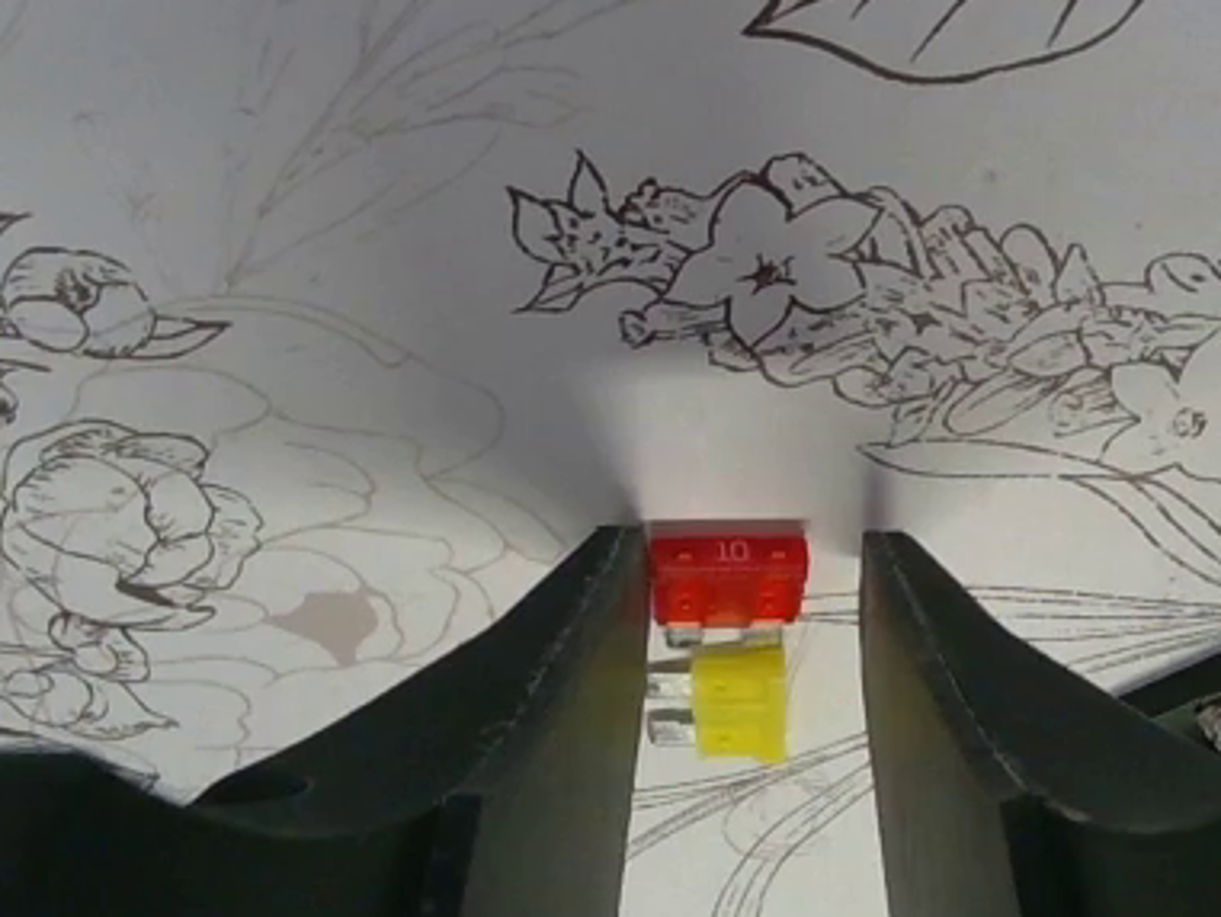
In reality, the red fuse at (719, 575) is 19 millimetres wide.
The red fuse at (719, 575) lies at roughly 153 millimetres from the camera.
